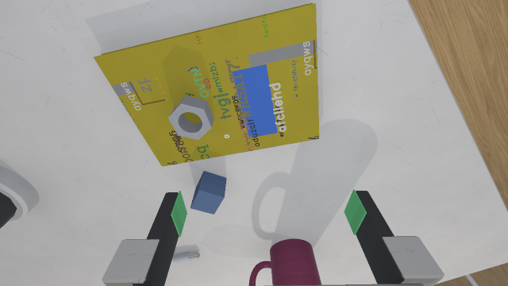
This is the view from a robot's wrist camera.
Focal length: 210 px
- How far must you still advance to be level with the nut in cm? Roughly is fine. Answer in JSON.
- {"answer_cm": 8}
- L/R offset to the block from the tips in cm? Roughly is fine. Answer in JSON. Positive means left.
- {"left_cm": 6}
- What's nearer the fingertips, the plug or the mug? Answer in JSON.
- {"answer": "mug"}
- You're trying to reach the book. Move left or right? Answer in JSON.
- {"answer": "left"}
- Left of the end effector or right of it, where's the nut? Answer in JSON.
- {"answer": "left"}
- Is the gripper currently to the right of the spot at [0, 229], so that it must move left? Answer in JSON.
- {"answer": true}
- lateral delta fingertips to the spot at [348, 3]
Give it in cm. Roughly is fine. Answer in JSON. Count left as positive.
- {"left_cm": -6}
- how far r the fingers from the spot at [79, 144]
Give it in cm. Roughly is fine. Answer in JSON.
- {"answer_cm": 22}
